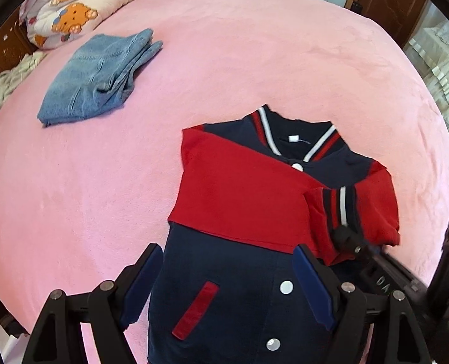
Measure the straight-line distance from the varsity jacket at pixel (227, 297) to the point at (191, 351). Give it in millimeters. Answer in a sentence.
Going straight from the varsity jacket at pixel (227, 297) to the point at (191, 351) covers 91 mm.
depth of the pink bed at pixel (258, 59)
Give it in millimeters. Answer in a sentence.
The z-distance from the camera to the pink bed at pixel (258, 59) is 404 mm.
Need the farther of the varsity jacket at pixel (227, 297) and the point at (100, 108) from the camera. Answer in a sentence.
Of the varsity jacket at pixel (227, 297) and the point at (100, 108), the one sitting further away is the point at (100, 108).
